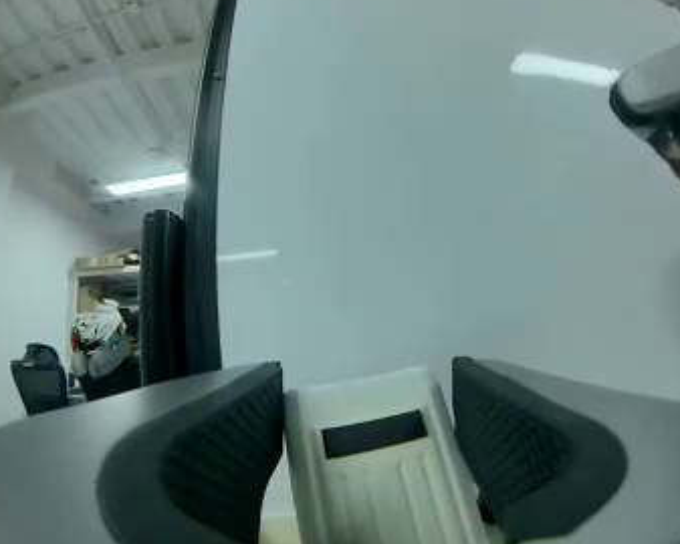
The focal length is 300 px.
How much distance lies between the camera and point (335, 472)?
0.084m

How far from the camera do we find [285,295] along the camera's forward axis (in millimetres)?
167

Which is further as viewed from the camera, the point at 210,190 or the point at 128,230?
the point at 128,230

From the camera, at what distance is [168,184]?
107.12 inches

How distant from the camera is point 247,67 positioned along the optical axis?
0.641ft

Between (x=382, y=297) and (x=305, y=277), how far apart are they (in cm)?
4.4

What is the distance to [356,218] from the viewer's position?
0.177 metres

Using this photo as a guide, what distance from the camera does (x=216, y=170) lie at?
0.575ft

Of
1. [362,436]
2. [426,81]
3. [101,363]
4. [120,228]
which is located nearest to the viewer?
[362,436]

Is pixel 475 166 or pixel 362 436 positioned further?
pixel 475 166

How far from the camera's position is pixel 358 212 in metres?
0.178

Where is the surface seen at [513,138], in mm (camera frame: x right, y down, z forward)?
(134, -101, 197)

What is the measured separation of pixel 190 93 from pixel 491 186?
240.4 cm

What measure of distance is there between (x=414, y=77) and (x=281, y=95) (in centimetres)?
10.6

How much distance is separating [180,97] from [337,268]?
2443 millimetres

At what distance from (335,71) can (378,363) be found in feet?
0.676

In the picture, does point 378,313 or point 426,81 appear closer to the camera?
point 378,313

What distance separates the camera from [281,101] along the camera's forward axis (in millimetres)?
190

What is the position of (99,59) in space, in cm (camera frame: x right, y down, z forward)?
(-159.4, -128.9, 139.4)

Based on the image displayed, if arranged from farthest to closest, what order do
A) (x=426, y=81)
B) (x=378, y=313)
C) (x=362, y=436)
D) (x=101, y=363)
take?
1. (x=101, y=363)
2. (x=426, y=81)
3. (x=378, y=313)
4. (x=362, y=436)

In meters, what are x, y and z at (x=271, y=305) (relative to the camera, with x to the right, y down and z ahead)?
(-0.037, 0.018, 0.165)

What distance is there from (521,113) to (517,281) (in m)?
0.143

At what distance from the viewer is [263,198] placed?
0.575ft
